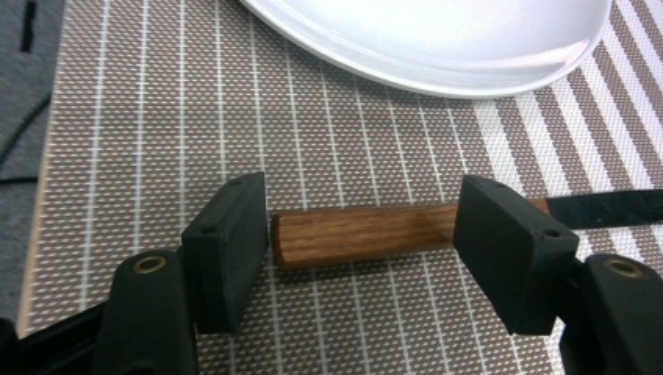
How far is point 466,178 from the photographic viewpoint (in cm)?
8.8

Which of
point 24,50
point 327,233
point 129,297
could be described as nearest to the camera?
point 129,297

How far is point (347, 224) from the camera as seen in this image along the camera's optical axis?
0.100m

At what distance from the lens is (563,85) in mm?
159

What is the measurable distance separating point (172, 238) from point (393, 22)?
0.404ft

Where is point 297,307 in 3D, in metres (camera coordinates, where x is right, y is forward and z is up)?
(-0.010, 0.102, -0.036)

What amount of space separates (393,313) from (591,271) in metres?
0.060

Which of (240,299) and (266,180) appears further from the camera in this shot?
(266,180)

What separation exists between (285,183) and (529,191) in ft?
0.316

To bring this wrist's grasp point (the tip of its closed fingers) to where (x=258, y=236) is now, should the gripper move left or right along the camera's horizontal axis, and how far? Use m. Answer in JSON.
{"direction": "left", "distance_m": 0.029}

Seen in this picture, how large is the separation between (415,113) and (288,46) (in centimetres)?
5.7

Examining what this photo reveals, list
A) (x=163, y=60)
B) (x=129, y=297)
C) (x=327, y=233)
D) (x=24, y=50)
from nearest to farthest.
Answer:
1. (x=129, y=297)
2. (x=327, y=233)
3. (x=163, y=60)
4. (x=24, y=50)

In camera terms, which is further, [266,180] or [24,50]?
[24,50]

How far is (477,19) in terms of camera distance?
15.9 cm

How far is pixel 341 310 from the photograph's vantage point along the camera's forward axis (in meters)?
0.105

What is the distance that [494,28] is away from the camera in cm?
15.8

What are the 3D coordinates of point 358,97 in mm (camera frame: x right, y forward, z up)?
(11, 132, 35)

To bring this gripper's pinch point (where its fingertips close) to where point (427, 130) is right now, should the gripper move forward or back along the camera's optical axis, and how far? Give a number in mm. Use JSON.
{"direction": "forward", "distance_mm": 20}

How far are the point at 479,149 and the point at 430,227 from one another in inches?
1.95

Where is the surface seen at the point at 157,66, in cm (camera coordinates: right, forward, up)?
(-6.1, 11.9, 4.3)

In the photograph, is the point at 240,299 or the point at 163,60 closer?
the point at 240,299

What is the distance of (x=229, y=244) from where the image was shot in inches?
2.58

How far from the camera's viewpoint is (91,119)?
0.108 metres

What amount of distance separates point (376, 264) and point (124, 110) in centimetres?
9.7

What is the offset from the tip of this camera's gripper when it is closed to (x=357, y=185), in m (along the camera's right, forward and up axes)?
(-0.001, 0.006, 0.008)

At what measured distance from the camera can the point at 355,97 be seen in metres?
0.132

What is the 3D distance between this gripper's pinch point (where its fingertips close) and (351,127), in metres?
0.033
